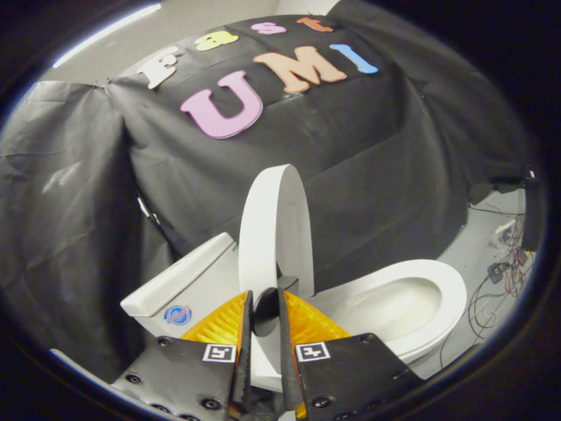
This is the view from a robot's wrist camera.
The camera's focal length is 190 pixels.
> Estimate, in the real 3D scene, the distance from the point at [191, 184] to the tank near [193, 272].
0.445 m
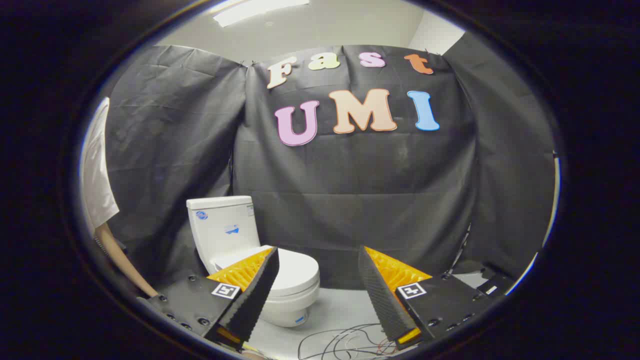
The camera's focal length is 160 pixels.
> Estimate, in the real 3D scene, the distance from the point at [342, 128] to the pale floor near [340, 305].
1.023 m
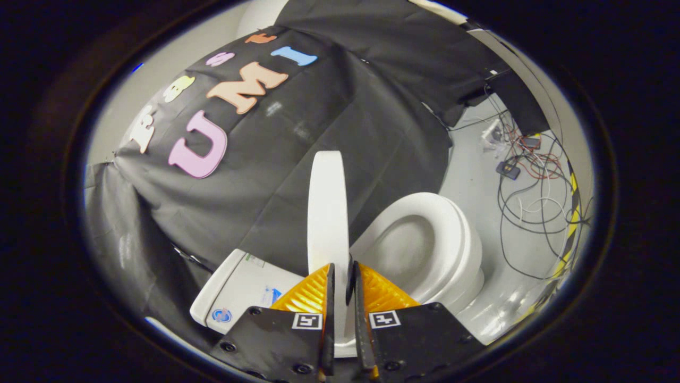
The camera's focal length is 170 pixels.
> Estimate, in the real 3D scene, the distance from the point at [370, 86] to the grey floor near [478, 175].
0.743 m
